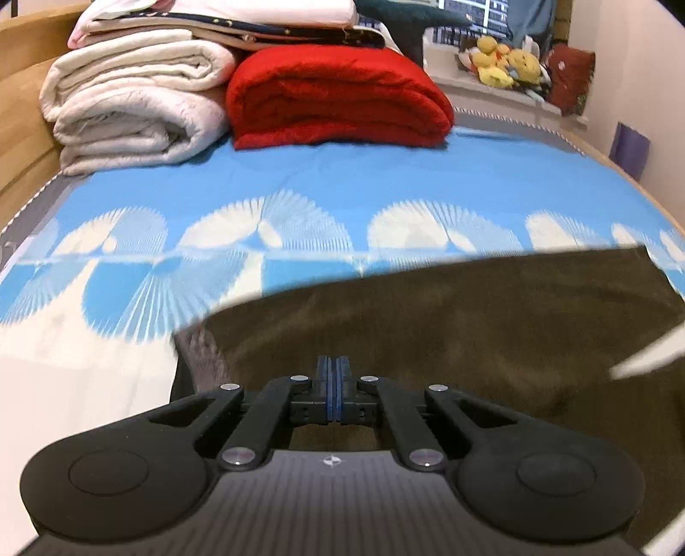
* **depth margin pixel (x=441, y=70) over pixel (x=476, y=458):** 1.160 m
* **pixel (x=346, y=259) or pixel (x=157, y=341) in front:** pixel (x=157, y=341)
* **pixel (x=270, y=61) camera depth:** 0.591 m
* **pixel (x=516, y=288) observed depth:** 0.397 m
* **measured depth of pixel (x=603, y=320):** 0.349 m
